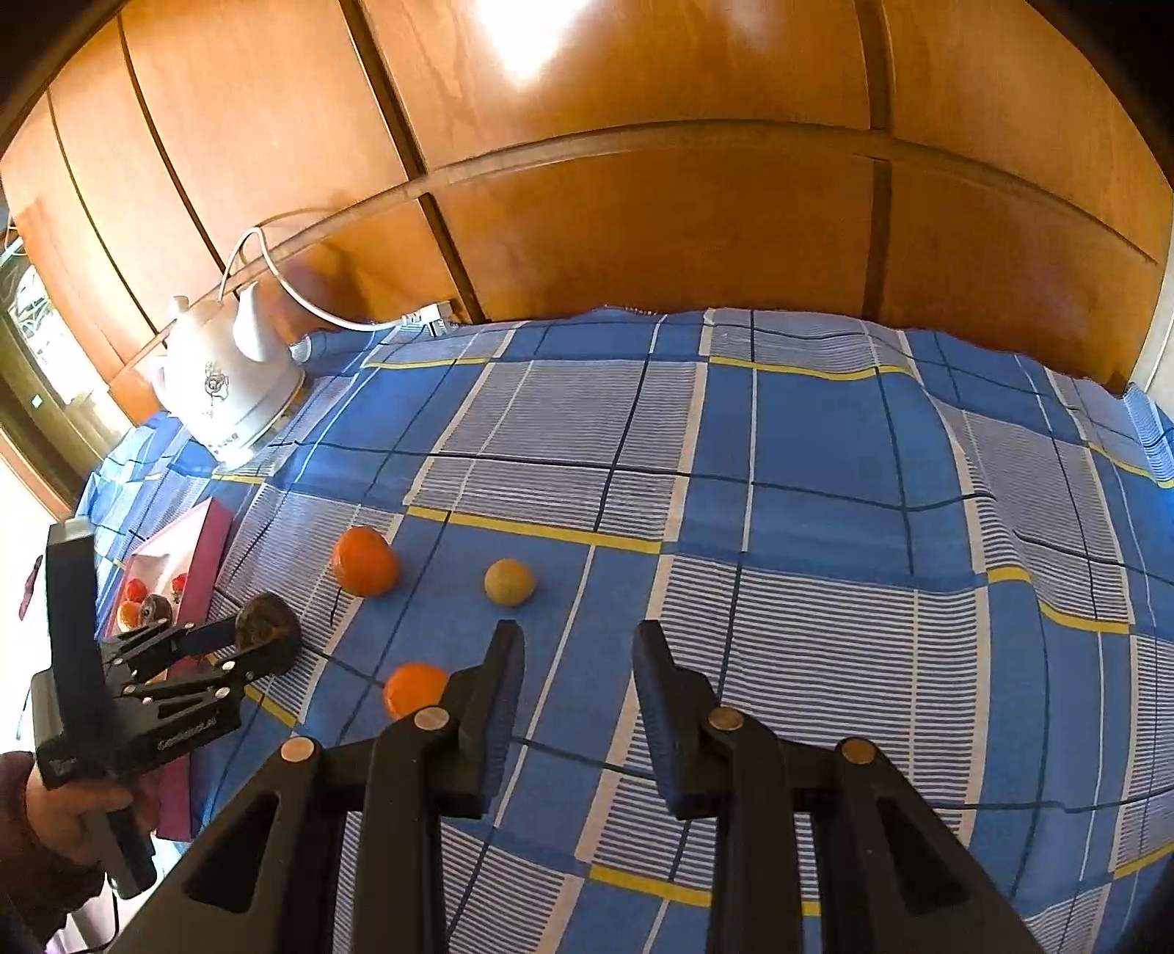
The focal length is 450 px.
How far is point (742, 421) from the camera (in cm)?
26.1
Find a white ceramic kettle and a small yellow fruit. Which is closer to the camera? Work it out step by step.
White ceramic kettle: pixel (226, 376), depth ≈ 32.9 cm
Small yellow fruit: pixel (511, 584), depth ≈ 21.6 cm
Depths: 21.6 < 32.9
Answer: small yellow fruit
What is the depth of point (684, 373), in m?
0.299
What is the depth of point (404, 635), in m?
0.227
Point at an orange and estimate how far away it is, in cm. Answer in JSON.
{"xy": [365, 564], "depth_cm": 22.6}
